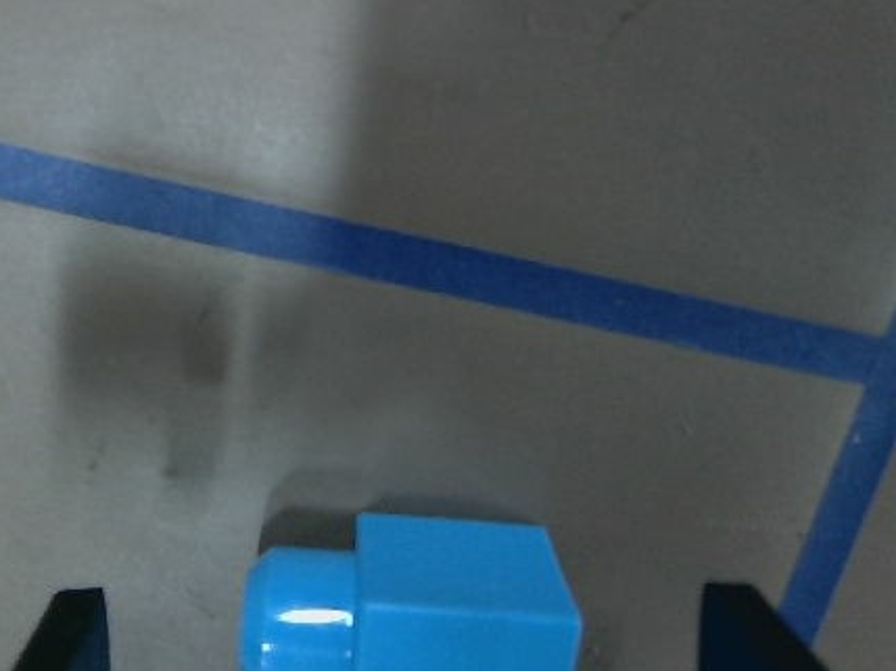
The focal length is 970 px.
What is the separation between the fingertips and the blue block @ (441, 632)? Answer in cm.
1.0 cm
